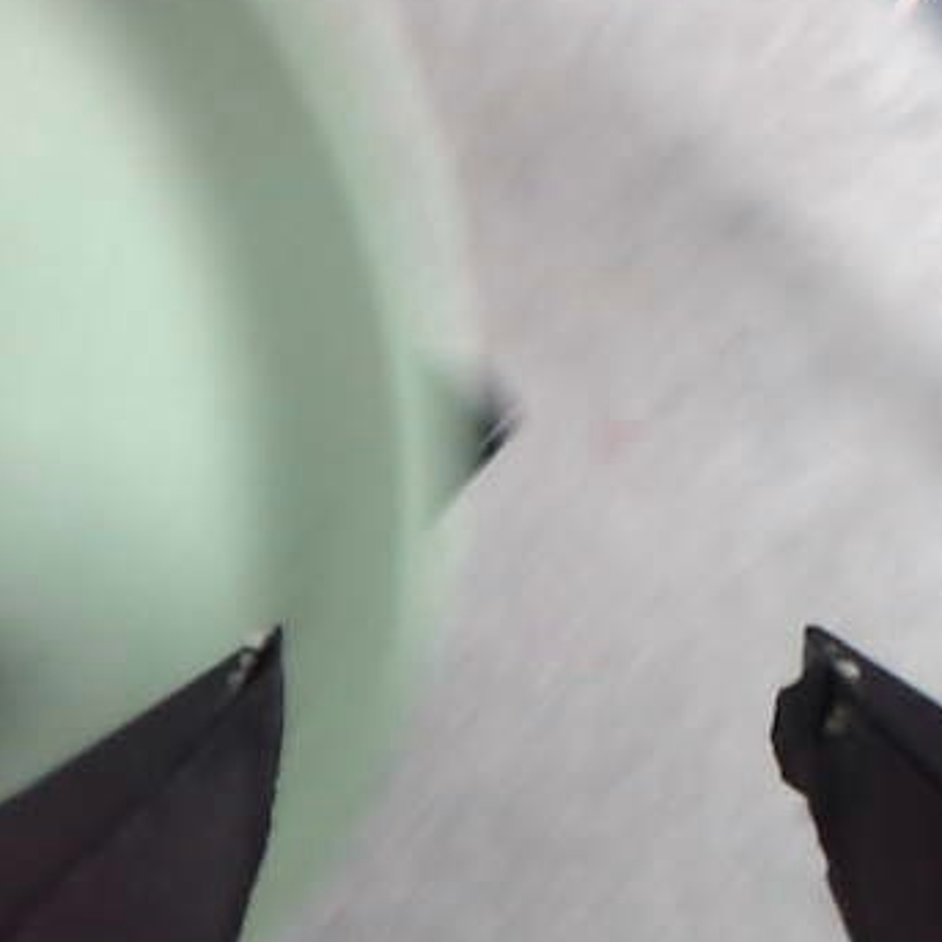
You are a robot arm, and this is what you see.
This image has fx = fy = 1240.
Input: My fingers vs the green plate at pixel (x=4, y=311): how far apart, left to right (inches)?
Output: 3.6 to the left
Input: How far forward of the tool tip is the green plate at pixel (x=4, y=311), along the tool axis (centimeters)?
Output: 9.8
